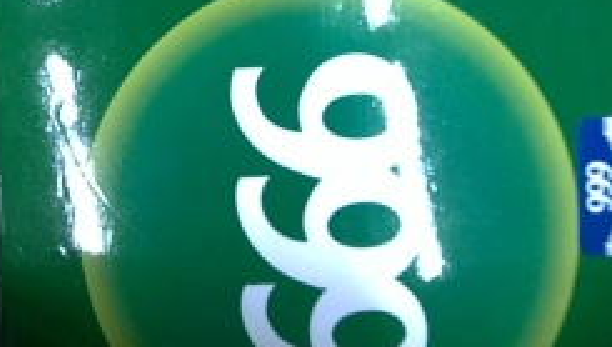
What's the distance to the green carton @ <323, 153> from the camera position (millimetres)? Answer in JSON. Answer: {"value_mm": 65}
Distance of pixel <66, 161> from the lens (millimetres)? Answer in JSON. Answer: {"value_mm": 63}
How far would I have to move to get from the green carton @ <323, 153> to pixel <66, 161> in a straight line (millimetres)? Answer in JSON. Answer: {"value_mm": 31}
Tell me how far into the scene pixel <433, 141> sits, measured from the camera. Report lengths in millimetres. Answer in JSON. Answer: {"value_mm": 66}
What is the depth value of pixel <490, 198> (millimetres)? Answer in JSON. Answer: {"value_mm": 67}
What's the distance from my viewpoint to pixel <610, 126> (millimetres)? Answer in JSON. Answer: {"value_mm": 67}
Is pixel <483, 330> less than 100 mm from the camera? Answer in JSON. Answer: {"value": true}
